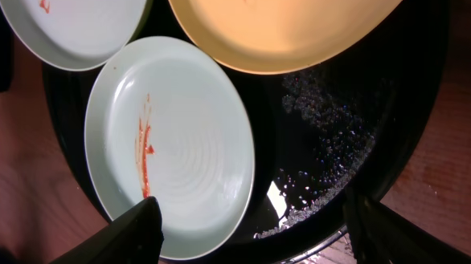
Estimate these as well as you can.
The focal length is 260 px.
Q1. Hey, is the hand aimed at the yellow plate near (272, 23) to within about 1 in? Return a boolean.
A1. false

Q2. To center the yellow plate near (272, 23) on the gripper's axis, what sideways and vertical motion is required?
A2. right 1.7 cm and up 5.6 cm

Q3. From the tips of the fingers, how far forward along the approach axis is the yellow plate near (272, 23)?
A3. 11.4 cm

